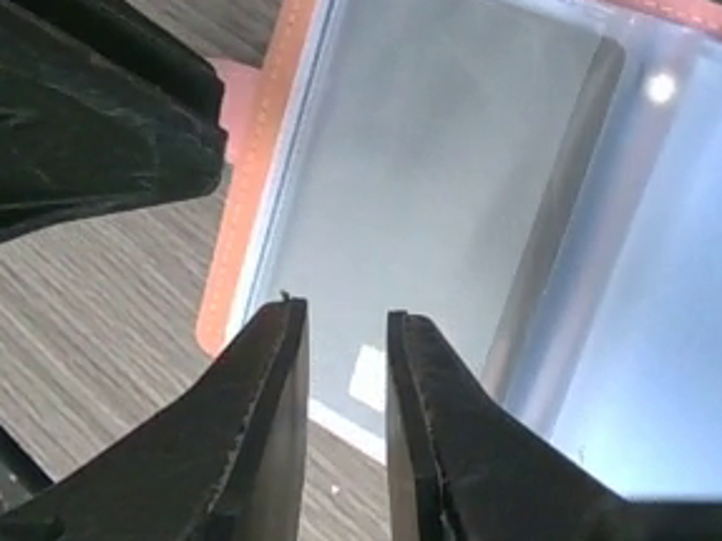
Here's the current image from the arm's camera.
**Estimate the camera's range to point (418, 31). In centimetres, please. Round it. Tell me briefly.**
20 cm.

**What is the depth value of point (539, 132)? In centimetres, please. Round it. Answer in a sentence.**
It's roughly 19 cm from the lens.

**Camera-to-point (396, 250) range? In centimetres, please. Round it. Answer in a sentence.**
It's about 21 cm away.

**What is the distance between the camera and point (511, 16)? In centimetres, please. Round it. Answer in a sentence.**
Its depth is about 19 cm.

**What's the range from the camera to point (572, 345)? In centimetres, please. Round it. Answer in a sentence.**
It's 19 cm away.

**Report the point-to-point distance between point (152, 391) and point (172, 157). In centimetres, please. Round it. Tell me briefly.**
Estimated: 10 cm.

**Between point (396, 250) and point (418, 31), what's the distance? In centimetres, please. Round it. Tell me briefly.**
About 4 cm.

